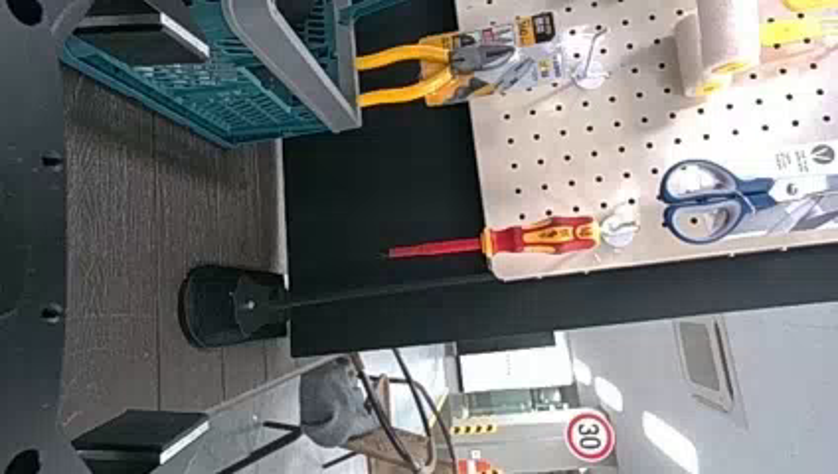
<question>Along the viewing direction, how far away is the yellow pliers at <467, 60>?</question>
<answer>around 16.0in</answer>
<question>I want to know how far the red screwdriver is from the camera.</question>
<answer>around 14.3in</answer>
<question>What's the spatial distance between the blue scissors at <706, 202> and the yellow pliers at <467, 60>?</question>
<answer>around 9.8in</answer>
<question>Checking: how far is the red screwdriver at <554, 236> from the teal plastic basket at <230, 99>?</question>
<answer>around 12.2in</answer>
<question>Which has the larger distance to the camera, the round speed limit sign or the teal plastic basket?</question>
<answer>the round speed limit sign</answer>
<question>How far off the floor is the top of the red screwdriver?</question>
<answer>around 13.9in</answer>
